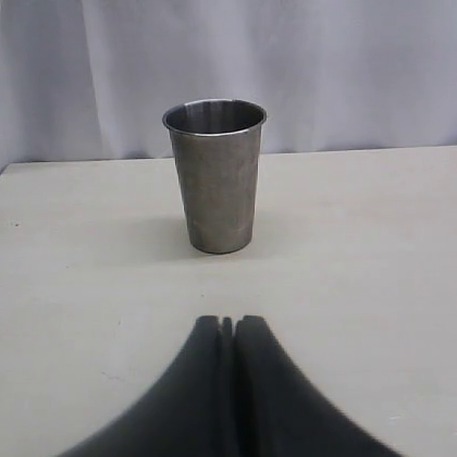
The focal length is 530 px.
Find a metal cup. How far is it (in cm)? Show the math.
Position in the image: (214, 175)
Edges: (214, 99), (214, 254)
Span in pixels = 254 − 99 = 155 px
Real span ≈ 14.4 cm
Distance from the camera = focal length × real span / span in pixels = 530 × 14.4 / 155 = 49.2 cm
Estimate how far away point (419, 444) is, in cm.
31.9
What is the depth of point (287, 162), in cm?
66.2
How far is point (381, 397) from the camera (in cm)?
34.9
